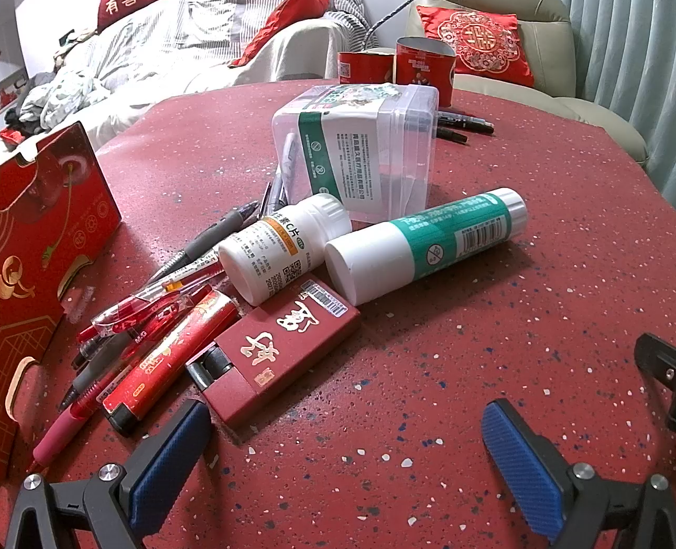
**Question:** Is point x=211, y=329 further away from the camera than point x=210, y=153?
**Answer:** No.

